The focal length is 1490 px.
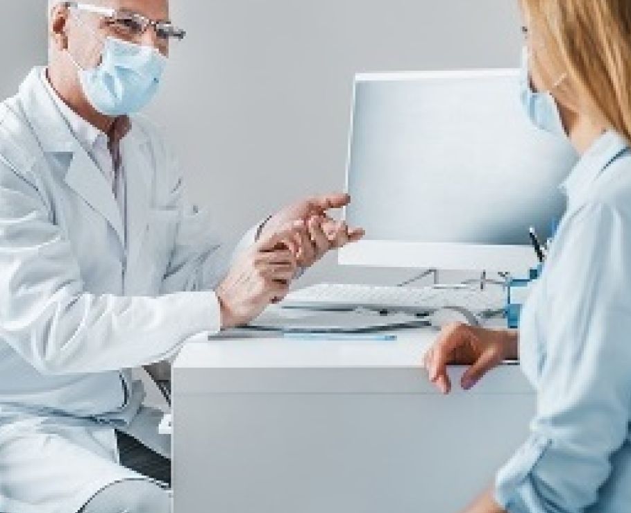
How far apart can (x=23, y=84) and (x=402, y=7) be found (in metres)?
1.23

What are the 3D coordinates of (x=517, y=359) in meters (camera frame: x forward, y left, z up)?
(1.94, -0.26, -0.13)

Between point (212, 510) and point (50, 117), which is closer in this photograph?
point (212, 510)

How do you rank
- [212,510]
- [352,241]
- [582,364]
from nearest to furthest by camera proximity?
1. [582,364]
2. [212,510]
3. [352,241]

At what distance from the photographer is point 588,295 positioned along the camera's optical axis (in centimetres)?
139

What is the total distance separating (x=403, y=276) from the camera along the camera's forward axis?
3529 mm

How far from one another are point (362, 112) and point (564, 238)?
4.31 feet

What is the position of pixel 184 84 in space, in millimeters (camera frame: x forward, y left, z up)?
(3518, 307, 406)

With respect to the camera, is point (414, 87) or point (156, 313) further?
point (414, 87)

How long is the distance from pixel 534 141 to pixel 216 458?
3.01ft

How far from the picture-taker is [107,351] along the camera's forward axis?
2.17 metres

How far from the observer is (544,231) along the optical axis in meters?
2.53

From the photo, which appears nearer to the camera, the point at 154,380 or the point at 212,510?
the point at 212,510

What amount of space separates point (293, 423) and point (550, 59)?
627 mm

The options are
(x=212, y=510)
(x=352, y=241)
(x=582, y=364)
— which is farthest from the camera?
(x=352, y=241)

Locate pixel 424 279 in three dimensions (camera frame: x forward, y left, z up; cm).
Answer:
(347, -25, -5)

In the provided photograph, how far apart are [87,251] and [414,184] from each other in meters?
0.59

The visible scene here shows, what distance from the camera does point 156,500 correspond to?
2114 mm

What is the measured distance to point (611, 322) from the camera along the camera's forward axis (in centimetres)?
137

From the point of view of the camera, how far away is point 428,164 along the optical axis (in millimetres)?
2624

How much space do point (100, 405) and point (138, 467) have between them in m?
0.12

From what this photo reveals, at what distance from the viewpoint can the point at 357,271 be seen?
140 inches

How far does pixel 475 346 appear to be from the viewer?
1.92 meters
